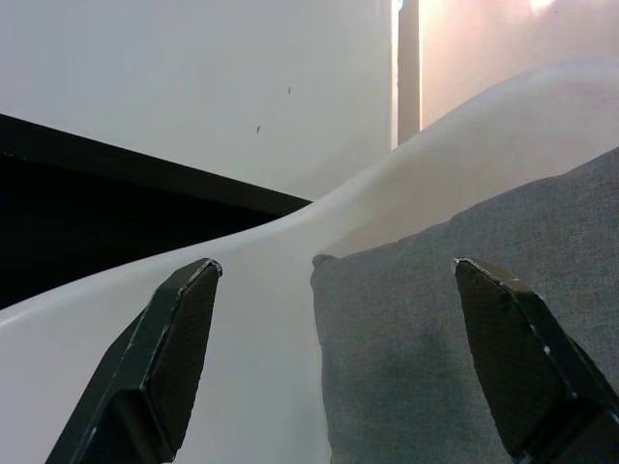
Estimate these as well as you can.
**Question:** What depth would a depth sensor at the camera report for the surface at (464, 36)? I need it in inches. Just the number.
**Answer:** 34.1

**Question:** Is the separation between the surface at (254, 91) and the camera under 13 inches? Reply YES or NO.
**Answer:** NO

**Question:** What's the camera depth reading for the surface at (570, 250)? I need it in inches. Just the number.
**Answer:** 9.1

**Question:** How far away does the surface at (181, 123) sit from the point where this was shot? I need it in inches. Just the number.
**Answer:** 17.0

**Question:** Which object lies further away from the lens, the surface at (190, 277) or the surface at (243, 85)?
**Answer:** surface at (243, 85)

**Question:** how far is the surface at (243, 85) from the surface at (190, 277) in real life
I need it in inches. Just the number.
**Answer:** 18.4

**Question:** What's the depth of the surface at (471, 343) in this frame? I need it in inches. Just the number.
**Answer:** 4.0

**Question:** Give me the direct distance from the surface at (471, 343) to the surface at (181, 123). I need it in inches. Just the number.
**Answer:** 16.0

